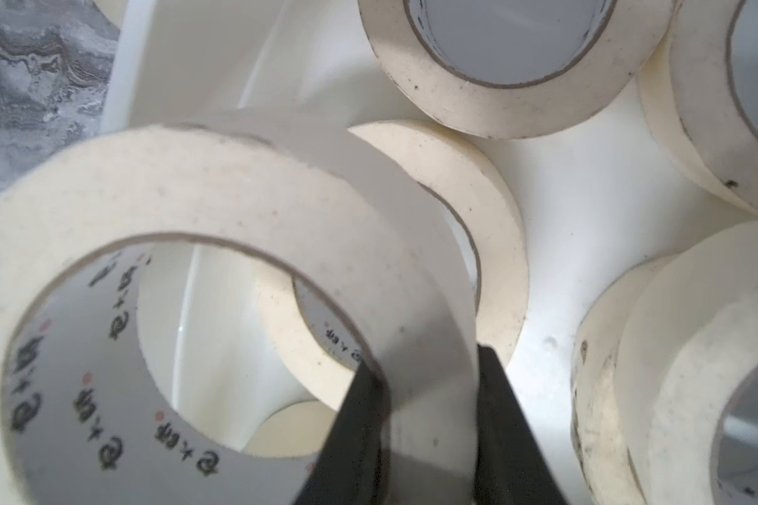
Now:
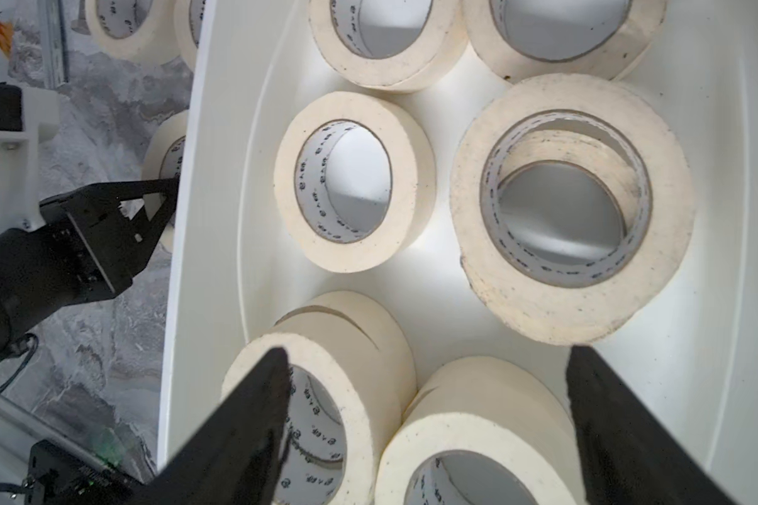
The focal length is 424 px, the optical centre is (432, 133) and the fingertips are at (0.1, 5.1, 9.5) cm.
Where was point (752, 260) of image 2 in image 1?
out of view
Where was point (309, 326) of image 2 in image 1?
out of view
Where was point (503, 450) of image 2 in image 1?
out of view
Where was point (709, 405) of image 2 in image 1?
out of view
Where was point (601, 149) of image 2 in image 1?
out of view
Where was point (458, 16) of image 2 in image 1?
[660, 50]
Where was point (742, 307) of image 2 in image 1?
out of view
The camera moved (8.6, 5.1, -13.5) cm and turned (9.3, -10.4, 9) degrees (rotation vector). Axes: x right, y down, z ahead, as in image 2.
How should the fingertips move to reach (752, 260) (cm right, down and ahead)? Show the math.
Same point in image 1: out of view, so can't triangulate
Depth ≈ 19.8 cm
Right of the camera ≈ 15.0 cm
Down from the camera ≈ 5.6 cm
Offset = (right, down, depth) - fingertips = (15.0, 5.6, 19.8) - (0.1, 5.1, 9.5) = (14.9, 0.5, 10.3) cm
If I closed now, would that point be between the fingertips? no
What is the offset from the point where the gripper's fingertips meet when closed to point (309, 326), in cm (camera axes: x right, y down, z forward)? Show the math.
Same point in image 1: out of view, so can't triangulate
Depth ≈ 27.0 cm
Right of the camera ≈ -7.8 cm
Down from the camera ≈ 11.5 cm
Offset = (right, down, depth) - fingertips = (-7.8, 11.5, 27.0) - (0.1, 5.1, 9.5) = (-7.9, 6.4, 17.5) cm
If I closed now, would that point be between the fingertips? no
